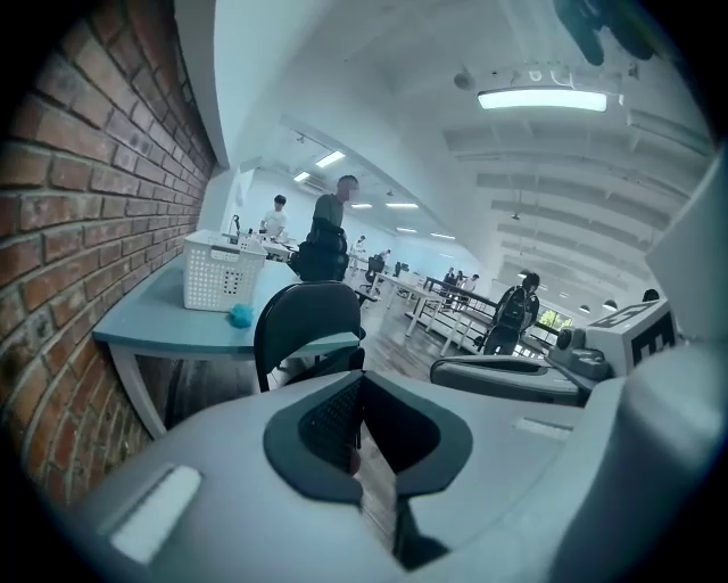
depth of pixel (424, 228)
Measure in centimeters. 485.7
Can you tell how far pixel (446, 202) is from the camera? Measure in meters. 2.855
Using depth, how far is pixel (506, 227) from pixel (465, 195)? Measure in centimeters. 249.4
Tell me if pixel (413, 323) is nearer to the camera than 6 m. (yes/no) Yes.
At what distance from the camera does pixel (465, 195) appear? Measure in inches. 122.7
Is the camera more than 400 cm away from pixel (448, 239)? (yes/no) Yes.
